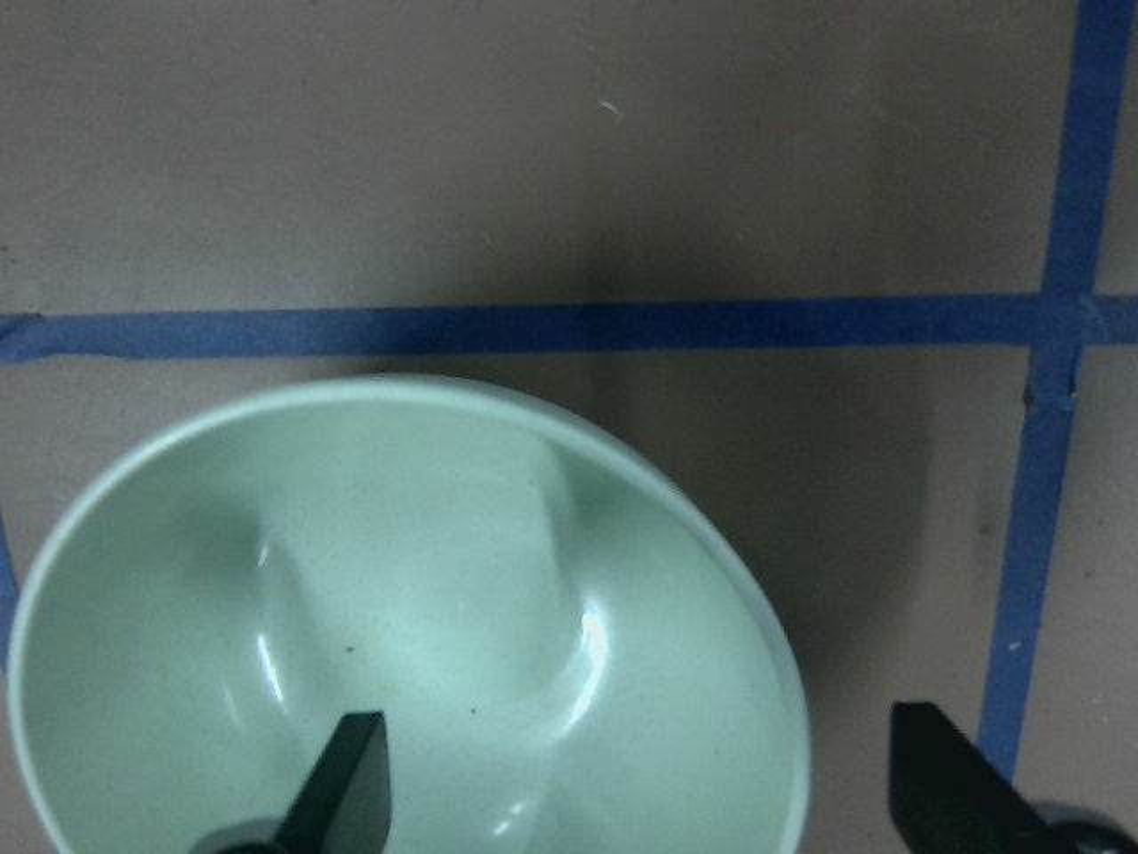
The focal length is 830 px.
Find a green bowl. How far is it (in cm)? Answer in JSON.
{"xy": [436, 552], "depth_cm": 18.3}
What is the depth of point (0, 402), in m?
0.183
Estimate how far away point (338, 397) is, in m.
0.139
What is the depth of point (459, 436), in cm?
16.9
